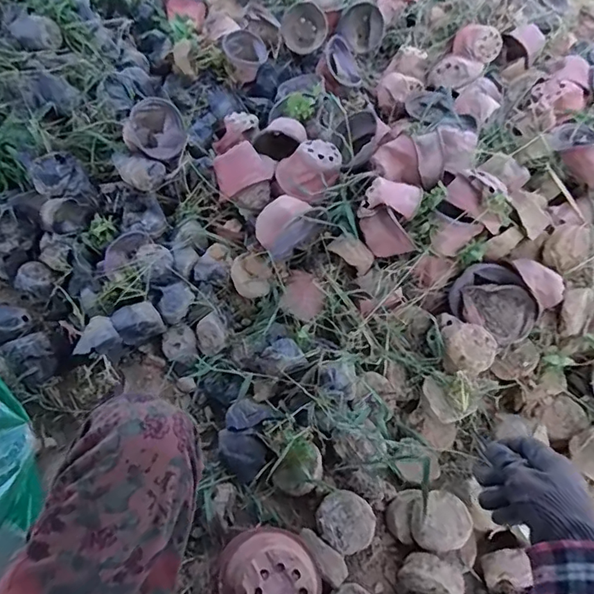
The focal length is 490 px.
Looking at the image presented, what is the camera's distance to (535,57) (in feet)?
3.903

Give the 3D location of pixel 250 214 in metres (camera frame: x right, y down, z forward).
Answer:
(-0.081, -0.139, 0.829)

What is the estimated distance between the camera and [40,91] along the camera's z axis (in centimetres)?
92.3

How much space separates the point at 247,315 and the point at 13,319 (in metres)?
0.378

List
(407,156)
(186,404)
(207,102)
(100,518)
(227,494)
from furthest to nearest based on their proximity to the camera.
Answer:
(207,102) > (407,156) > (186,404) > (227,494) > (100,518)

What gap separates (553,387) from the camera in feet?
2.587

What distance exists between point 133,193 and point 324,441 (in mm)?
527

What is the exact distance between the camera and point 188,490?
39.8 centimetres

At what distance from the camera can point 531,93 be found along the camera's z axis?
101.3cm

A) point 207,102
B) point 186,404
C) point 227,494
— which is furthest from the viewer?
point 207,102

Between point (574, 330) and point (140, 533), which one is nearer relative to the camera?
point (140, 533)

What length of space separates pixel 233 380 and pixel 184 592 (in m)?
0.289

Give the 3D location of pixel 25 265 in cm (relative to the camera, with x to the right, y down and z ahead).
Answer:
(-45.7, -5.4, 78.7)

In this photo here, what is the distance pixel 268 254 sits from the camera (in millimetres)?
775

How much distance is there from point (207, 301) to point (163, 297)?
0.070 metres

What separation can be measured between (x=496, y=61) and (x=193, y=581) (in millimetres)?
1215

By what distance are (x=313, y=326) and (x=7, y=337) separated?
489 millimetres

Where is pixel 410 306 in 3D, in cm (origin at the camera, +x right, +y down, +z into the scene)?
(17.8, 1.6, 80.4)

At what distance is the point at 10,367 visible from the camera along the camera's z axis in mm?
710

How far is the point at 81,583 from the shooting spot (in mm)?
339

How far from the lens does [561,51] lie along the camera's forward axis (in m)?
1.210

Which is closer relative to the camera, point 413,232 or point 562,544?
point 562,544

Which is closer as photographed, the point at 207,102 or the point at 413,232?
the point at 413,232
